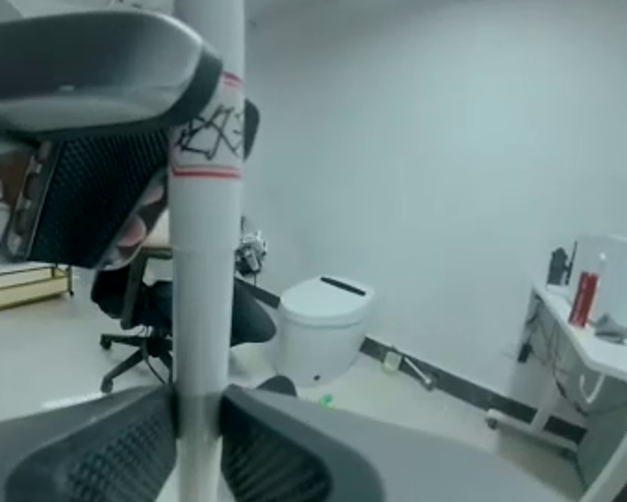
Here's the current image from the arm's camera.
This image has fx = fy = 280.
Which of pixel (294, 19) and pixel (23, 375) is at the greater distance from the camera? Pixel (294, 19), by depth.
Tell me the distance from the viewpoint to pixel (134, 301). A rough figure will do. The depth is 1.0 m.
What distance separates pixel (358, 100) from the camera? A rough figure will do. 2.1 m or so.
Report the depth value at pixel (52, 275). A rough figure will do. I'd say 1.6 m.
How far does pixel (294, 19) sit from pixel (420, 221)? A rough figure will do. 2.2 m or so.
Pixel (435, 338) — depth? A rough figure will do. Roughly 1.8 m.
